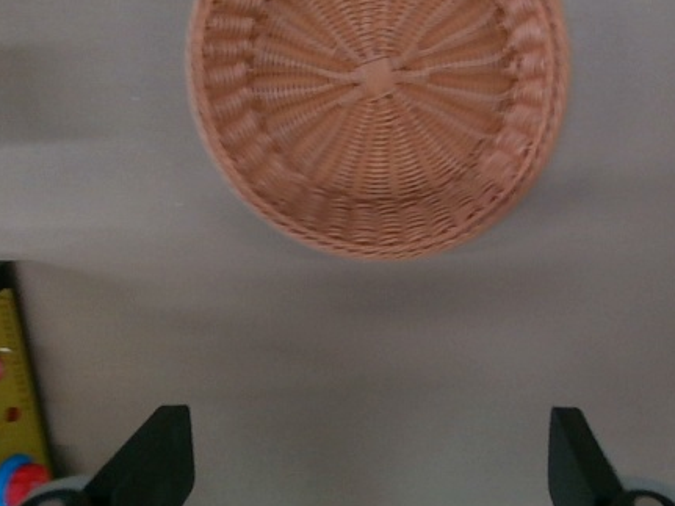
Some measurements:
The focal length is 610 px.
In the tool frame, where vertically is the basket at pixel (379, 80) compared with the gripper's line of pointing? 4.3in up
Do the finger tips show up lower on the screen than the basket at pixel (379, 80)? yes
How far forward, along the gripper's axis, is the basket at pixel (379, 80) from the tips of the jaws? 14.4in
